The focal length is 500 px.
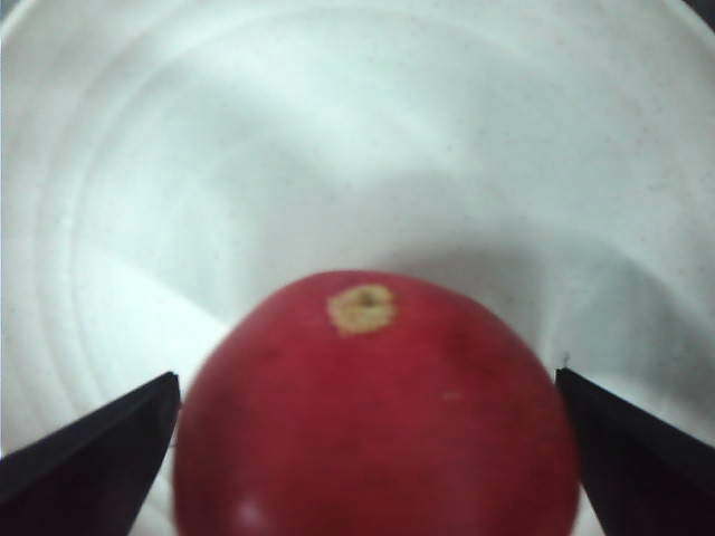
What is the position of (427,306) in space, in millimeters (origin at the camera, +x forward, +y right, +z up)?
(108, 13, -9)

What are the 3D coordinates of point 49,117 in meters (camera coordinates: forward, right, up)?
(0.113, -0.071, 0.033)

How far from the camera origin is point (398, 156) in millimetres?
119

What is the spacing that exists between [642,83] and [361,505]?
9.7 centimetres

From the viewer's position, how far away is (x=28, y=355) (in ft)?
0.45

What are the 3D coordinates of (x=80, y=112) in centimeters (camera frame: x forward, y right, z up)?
(11.3, -6.4, 3.4)

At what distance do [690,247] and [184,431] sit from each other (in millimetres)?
112

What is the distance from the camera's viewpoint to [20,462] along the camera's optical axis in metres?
0.08

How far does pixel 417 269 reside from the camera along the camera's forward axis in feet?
0.41

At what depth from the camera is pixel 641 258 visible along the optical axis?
11.3 cm

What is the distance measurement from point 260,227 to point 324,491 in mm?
68

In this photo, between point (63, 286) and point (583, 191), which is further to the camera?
point (63, 286)

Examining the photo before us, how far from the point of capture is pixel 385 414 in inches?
3.62

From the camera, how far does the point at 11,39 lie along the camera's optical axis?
0.10 meters

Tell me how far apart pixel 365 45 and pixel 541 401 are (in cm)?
8.4

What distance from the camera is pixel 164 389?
10.9 cm

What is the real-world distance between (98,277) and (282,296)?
0.163ft

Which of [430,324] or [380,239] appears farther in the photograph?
[380,239]

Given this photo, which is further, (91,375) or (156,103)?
(91,375)

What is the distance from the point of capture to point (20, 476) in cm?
7.7
